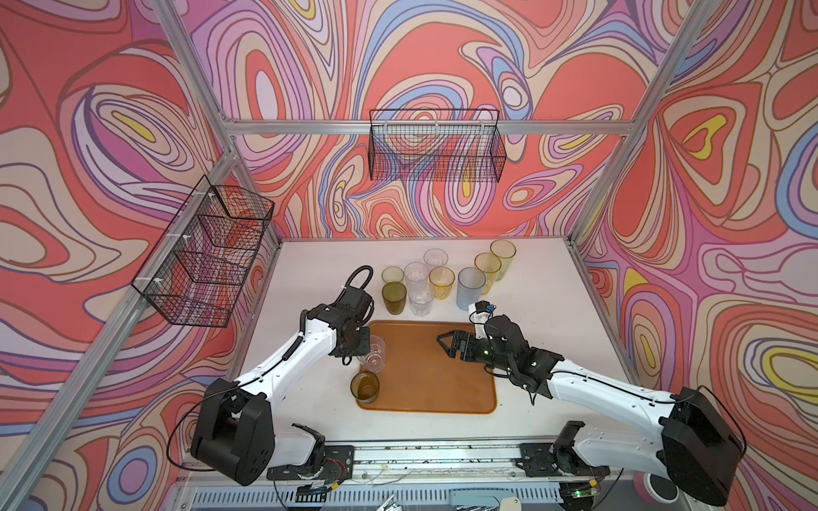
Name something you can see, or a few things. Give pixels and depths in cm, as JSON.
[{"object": "clear glass back", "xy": [434, 257], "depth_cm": 112.5}, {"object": "pale green glass", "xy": [390, 274], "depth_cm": 103.8}, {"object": "tall yellow glass", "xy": [489, 264], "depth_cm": 104.3}]
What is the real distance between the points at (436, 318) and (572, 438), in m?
0.494
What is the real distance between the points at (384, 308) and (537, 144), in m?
0.711
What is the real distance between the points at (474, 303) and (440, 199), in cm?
50.4
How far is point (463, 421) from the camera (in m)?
0.817
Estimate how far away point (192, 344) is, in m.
0.805
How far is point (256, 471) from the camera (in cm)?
43.9
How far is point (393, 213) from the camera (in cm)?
118.2
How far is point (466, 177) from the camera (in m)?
1.079
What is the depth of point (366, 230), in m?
1.241
